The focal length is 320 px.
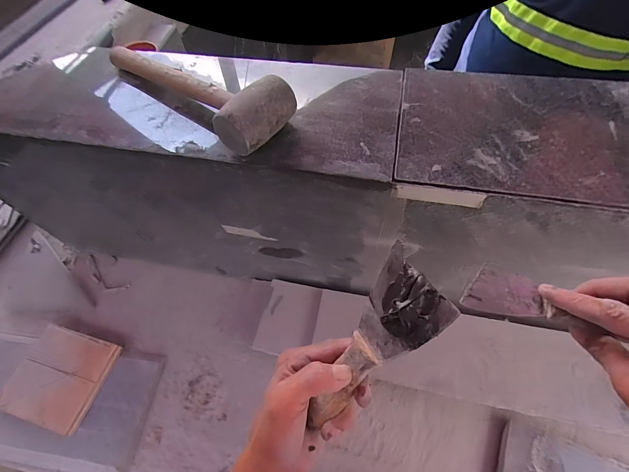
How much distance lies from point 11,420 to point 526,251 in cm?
99.9

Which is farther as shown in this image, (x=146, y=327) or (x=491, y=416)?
(x=146, y=327)

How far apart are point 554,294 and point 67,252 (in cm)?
102.1

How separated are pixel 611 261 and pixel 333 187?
1.234ft

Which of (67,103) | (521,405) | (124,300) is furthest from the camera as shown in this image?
(124,300)

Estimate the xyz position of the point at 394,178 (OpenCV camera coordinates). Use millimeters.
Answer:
(94, -67, 379)

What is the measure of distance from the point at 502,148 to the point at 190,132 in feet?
1.313

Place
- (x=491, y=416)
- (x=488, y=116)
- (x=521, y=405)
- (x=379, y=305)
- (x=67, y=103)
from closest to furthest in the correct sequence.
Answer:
(x=379, y=305) < (x=488, y=116) < (x=67, y=103) < (x=521, y=405) < (x=491, y=416)

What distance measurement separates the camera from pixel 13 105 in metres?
0.496

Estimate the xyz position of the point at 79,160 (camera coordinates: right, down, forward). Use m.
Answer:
(-0.346, -0.111, 0.477)

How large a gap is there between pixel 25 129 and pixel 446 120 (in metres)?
0.578

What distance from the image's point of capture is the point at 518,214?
384mm

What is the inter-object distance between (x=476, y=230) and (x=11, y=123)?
670mm

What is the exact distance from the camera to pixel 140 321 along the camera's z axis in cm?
74.1

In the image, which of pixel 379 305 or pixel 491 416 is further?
pixel 491 416

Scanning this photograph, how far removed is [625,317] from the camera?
0.246 metres

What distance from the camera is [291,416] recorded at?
25.4 centimetres

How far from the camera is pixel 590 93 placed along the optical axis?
1.432 ft

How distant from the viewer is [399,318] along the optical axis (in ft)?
0.820

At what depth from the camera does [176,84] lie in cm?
44.6

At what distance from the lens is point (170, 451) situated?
62.8 centimetres

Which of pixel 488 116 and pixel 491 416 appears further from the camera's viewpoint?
pixel 491 416

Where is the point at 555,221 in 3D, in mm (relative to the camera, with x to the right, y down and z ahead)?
(282, -17, 379)
